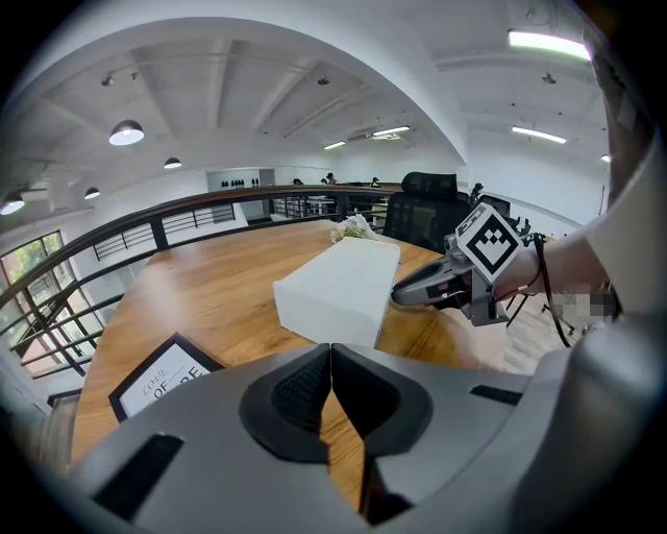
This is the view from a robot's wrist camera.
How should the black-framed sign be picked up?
Grip it gently by the edge of its frame
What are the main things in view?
Wooden table, white box-like object, framed sign, white flowers, black chair, railing, grippers, ceiling lights
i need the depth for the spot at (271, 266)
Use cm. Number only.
41.4
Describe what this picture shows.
A fisheye view from a gripper shows a wooden table with a white box-like object, a black-framed sign and white flowers, while a person's arm holds another gripper on the right in a bright, white-walled room.
